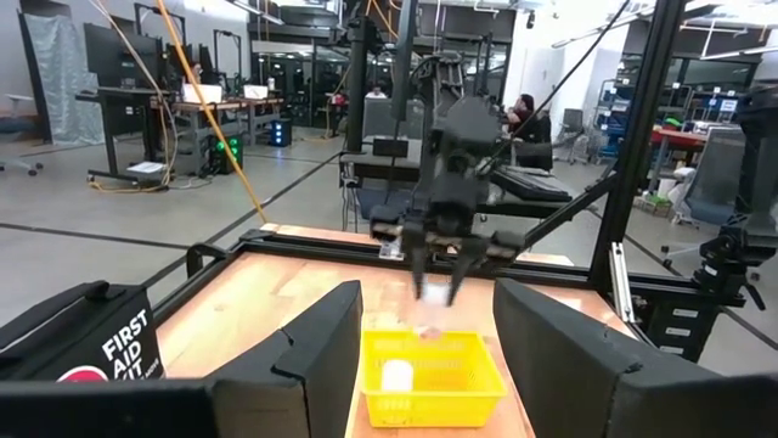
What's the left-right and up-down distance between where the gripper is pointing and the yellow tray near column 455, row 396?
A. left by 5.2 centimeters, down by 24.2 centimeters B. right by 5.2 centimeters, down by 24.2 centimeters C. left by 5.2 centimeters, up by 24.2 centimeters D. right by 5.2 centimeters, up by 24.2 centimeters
B

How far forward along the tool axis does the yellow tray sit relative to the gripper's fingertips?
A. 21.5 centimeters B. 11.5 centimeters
A

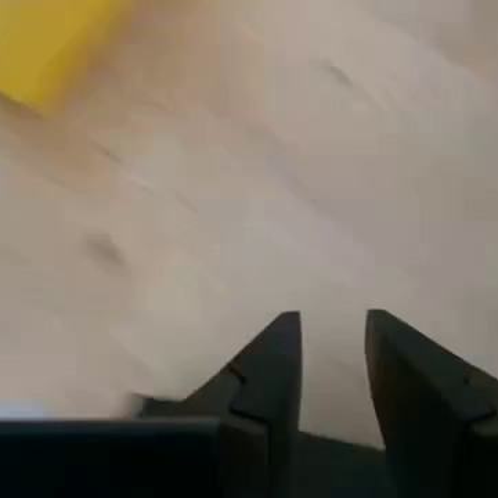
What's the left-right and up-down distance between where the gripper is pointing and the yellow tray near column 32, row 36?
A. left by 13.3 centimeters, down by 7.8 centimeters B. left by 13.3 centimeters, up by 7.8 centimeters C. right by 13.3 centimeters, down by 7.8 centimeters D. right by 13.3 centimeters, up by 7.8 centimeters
B

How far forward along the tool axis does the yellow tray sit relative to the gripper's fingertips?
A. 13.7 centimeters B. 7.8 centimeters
A

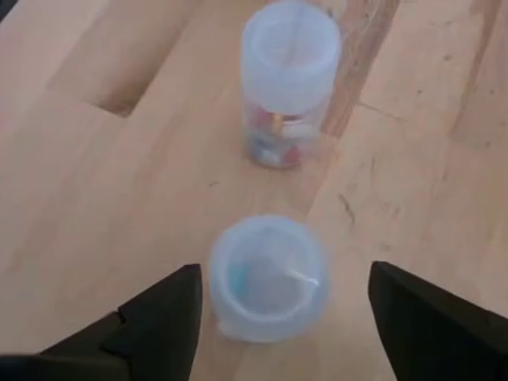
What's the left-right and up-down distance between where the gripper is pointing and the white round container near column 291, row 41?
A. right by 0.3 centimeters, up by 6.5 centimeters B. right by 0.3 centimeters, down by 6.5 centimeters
A

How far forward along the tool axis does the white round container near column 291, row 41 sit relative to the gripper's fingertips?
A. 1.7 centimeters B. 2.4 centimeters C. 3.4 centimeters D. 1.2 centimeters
C

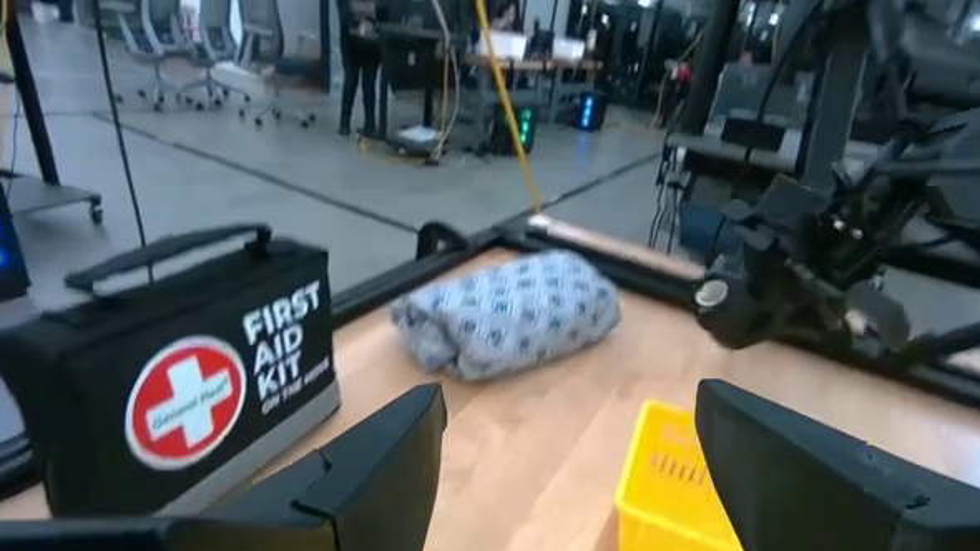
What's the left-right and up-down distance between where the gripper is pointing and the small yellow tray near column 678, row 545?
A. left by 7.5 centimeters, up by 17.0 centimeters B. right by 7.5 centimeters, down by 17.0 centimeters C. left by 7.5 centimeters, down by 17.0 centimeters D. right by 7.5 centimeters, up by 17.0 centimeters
B

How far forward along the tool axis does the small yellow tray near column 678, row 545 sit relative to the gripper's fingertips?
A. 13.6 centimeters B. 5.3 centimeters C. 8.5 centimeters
A

